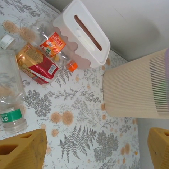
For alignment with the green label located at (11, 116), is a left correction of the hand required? yep
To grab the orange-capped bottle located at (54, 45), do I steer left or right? left
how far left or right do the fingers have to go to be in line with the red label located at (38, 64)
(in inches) left 5.0 in
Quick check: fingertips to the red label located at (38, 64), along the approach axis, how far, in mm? 226 mm
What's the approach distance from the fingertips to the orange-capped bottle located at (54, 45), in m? 0.293 m
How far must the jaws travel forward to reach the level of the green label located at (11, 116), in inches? 5.6 in
